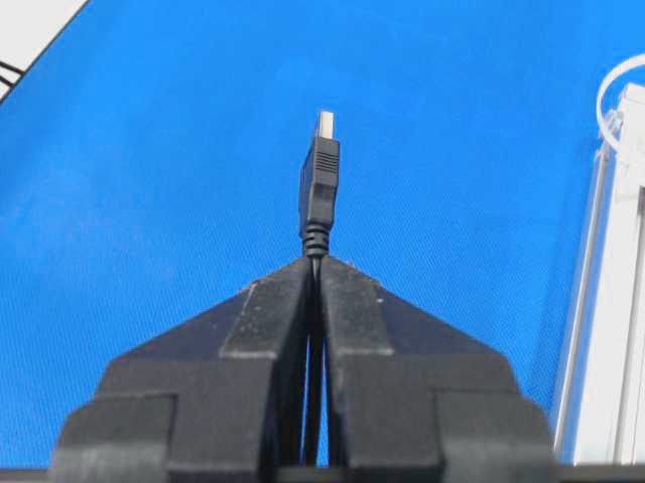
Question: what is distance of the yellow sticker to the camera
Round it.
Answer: not in view

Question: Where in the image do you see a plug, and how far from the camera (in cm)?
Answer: 320,185, 16 cm

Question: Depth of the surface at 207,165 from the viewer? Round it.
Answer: 29 cm

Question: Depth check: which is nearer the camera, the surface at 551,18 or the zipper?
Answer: no zipper visible

